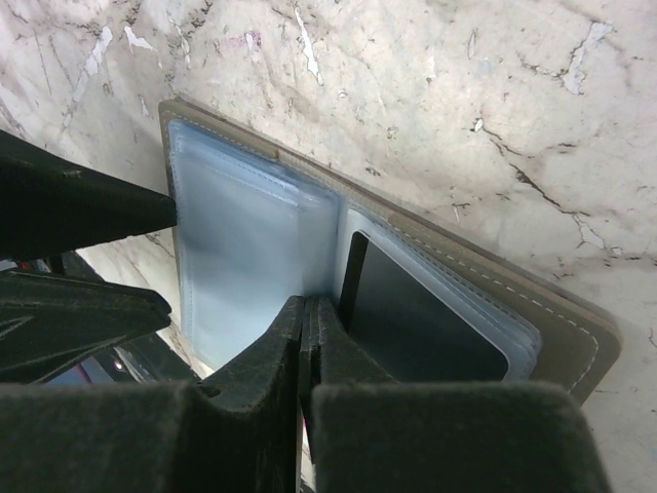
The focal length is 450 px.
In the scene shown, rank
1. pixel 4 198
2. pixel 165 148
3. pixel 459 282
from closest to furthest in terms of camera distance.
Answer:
1. pixel 459 282
2. pixel 4 198
3. pixel 165 148

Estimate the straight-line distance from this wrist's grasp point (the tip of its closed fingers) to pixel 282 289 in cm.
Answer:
1.0

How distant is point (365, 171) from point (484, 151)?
1.32 inches

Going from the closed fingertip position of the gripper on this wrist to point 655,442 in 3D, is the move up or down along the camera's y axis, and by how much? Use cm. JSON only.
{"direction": "down", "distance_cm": 2.4}

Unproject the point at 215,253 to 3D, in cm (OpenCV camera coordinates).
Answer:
(-4.1, 0.2, 16.1)

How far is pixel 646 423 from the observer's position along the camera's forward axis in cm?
9.7

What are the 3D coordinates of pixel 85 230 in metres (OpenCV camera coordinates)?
(-0.090, -0.006, 0.165)

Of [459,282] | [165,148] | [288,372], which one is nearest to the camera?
[288,372]

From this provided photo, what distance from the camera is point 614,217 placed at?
85mm

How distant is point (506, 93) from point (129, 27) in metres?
0.144

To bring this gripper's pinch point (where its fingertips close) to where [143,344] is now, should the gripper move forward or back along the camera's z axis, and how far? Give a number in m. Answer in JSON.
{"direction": "forward", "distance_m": 0.154}

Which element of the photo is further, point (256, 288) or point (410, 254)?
point (256, 288)

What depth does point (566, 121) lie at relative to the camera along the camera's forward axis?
0.084 metres

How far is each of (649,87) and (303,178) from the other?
8.4cm

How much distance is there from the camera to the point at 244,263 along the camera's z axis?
153 mm

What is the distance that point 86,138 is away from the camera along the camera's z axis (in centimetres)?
23.1

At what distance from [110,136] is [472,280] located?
18.4cm

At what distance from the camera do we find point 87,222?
0.531 feet

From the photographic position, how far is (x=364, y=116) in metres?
0.114

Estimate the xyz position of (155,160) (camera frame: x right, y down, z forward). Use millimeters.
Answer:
(-75, -37, 193)

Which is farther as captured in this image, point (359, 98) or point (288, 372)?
point (359, 98)

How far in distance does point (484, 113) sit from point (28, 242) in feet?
0.543

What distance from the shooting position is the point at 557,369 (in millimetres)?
101

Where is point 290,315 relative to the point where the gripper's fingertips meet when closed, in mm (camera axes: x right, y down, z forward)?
(-4, -1, -29)

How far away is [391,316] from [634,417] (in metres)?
0.060

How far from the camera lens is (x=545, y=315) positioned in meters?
0.099
